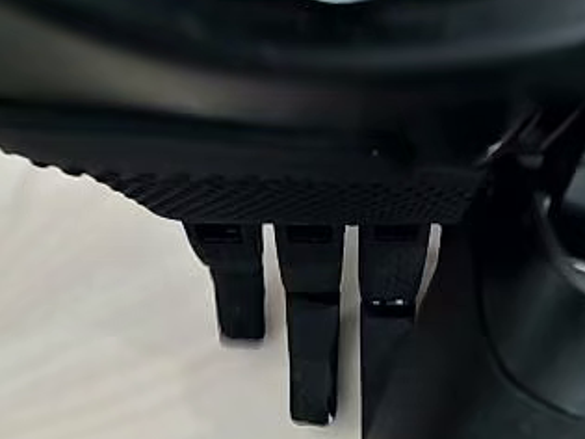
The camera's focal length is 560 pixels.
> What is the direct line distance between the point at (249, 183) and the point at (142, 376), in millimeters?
161 millimeters
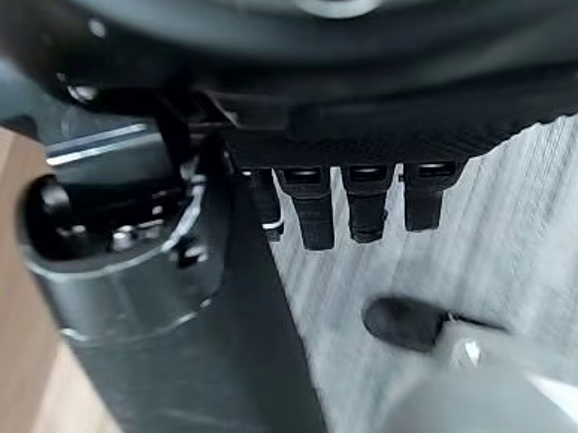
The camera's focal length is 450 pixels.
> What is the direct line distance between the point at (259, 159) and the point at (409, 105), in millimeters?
26 millimeters
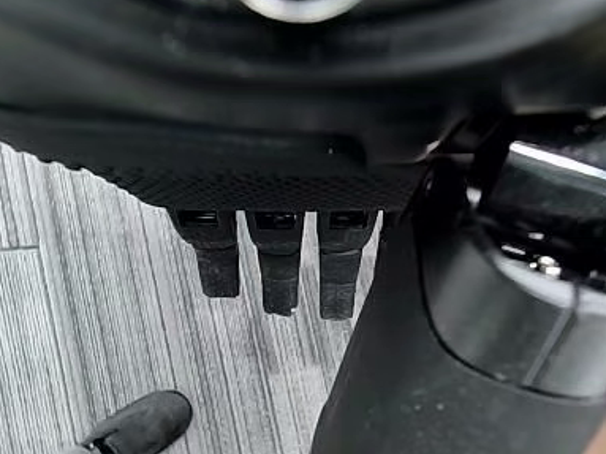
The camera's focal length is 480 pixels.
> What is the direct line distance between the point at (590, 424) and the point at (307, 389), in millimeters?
589 millimeters
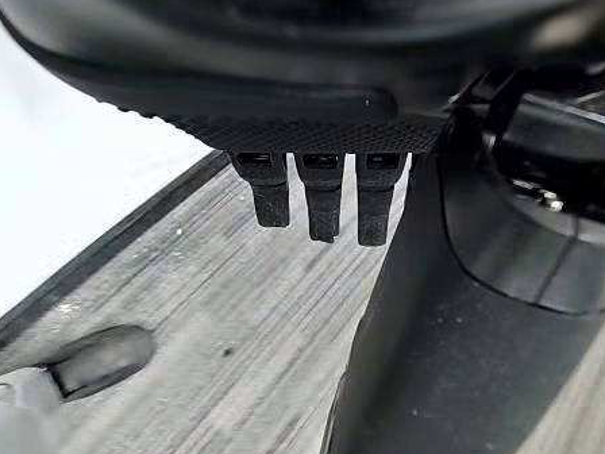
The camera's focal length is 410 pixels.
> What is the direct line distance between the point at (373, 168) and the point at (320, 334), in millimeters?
540 millimeters
